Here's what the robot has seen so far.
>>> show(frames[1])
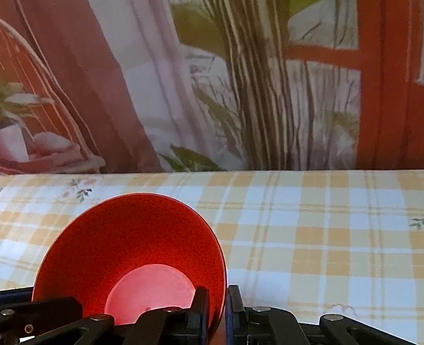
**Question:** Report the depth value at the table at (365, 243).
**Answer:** 10.2 in

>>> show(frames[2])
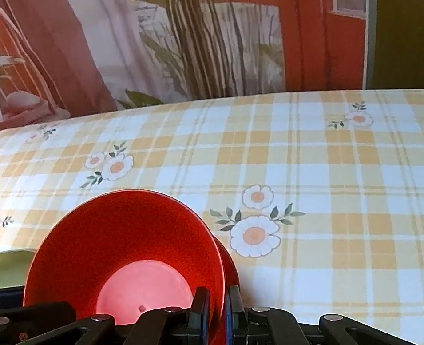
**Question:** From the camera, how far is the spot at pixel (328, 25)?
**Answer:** 13.7 in

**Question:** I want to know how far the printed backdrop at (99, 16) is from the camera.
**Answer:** 16.2 in

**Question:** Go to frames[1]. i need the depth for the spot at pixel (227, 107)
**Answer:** 15.1 in

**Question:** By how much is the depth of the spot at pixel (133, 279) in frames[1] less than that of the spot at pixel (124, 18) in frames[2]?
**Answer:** 8.3 in

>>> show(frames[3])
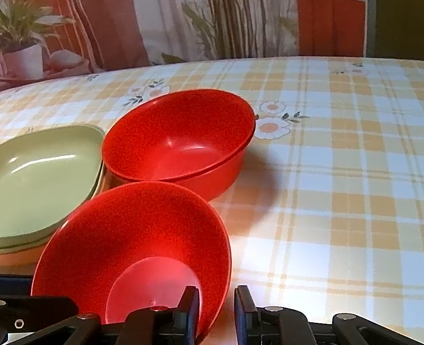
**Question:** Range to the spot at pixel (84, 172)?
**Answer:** 12.0 in

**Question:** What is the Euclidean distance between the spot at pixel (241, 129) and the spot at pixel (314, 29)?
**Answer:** 12.0 in

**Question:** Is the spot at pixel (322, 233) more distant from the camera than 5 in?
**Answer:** yes

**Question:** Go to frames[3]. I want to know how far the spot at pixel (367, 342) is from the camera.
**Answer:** 2.8 in

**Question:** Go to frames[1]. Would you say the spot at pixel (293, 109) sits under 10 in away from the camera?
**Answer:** no

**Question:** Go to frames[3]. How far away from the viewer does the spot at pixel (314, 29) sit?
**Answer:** 18.0 in

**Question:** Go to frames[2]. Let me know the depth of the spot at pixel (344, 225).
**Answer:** 9.3 in

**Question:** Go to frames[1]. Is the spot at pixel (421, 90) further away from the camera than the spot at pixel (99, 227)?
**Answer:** yes

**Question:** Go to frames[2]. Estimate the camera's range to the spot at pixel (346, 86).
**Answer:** 15.6 in

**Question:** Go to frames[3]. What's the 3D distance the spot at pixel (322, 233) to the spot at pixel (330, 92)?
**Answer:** 7.8 in

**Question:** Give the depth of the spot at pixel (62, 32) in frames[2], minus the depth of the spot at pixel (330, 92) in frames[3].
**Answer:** 3.5 in

